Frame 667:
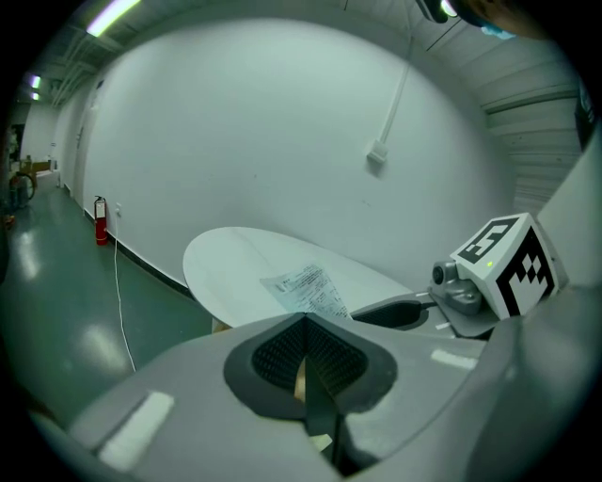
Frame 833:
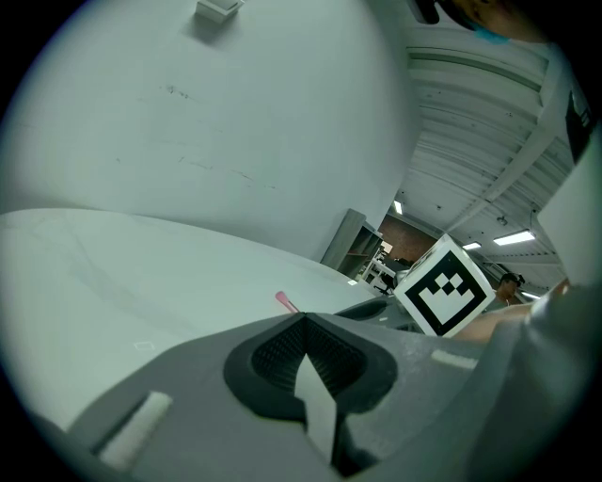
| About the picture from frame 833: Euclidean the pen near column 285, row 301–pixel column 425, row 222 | 539.4 cm |
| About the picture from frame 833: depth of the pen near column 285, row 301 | 25.1 cm |
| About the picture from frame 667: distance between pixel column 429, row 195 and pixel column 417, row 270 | 49.9 cm |
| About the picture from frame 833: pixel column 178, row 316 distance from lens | 12.7 cm |
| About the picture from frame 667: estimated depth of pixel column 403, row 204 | 67.8 cm |
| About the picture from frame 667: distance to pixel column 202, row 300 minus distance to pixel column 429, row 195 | -47.1 cm |
